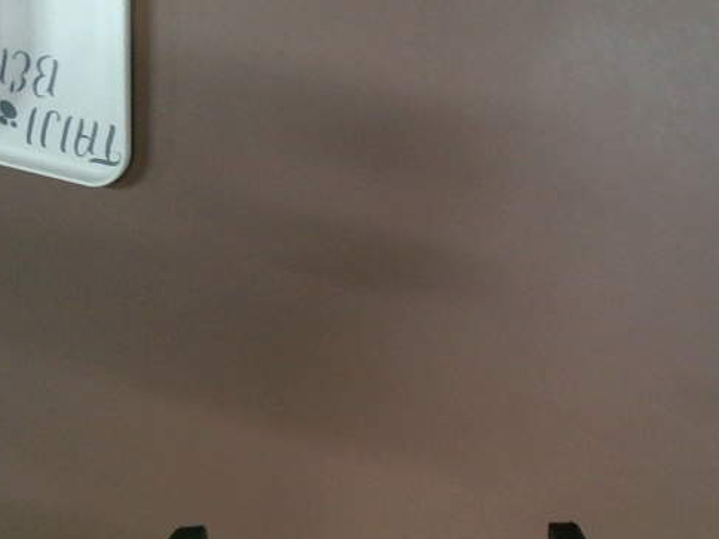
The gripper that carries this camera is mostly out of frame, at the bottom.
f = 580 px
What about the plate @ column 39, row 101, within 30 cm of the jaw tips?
Nope

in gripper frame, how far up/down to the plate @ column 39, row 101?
Up by 19.4 cm

